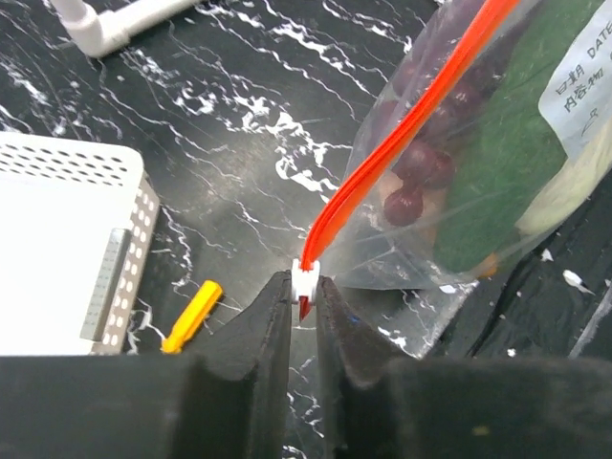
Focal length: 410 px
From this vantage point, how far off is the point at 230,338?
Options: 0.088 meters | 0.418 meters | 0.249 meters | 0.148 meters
0.088 meters

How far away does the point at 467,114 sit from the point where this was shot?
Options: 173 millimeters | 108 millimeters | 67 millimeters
173 millimeters

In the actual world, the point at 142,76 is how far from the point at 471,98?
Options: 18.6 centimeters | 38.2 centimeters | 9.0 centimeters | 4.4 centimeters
38.2 centimeters

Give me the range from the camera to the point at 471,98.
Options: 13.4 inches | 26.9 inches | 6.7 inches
6.7 inches

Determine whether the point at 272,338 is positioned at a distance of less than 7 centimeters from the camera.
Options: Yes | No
No

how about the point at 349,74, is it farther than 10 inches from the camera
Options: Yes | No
Yes

